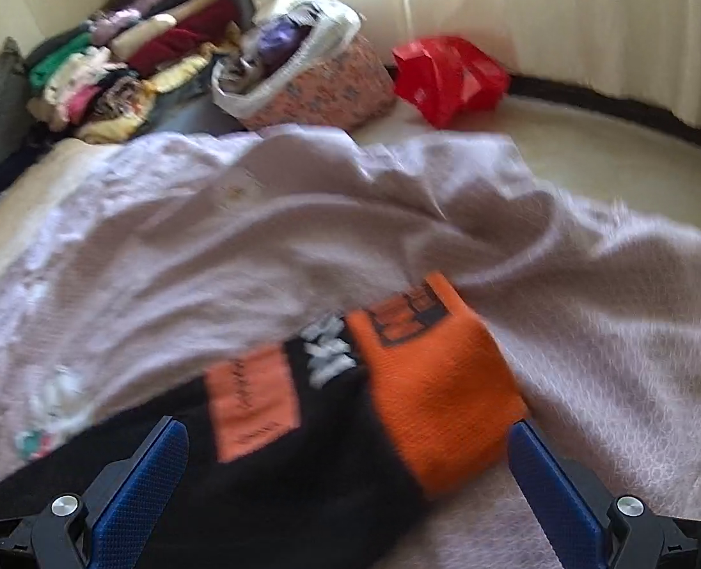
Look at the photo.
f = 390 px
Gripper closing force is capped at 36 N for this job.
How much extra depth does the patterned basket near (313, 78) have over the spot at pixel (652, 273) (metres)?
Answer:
0.993 meters
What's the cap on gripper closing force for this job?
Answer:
The closing force is capped at 36 N.
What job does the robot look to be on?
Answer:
Probably handling or folding laundry
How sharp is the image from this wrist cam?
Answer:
It's a bit soft and blurry, especially on the fabric and the background items.
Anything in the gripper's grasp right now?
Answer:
No, the jaws look open and empty
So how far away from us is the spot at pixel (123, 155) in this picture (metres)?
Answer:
0.454 meters
